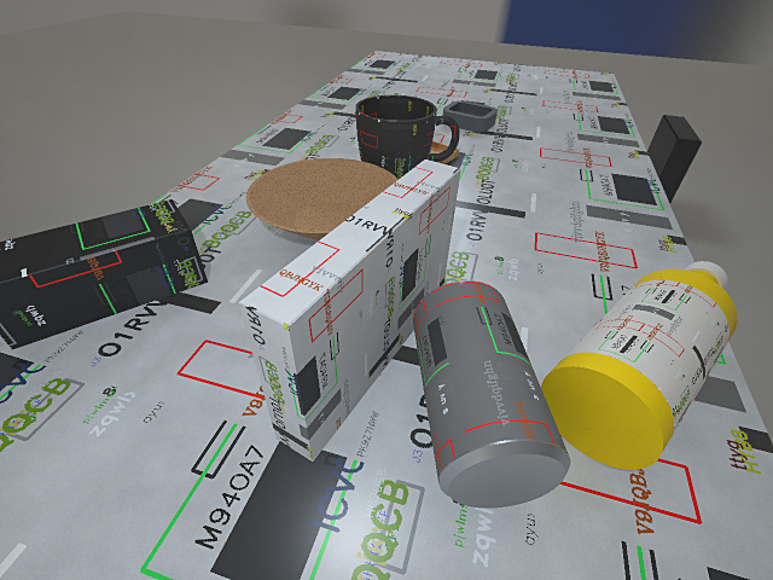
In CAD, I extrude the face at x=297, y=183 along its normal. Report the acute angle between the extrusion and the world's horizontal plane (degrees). 50°
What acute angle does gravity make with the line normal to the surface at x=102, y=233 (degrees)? 0°
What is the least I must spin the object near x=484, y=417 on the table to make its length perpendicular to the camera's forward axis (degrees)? 86°
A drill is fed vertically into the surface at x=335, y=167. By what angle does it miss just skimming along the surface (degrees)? 48°
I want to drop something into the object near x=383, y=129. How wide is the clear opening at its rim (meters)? 0.09 m
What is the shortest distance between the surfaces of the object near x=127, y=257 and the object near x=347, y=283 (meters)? 0.15 m
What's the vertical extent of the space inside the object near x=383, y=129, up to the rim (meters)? 0.07 m
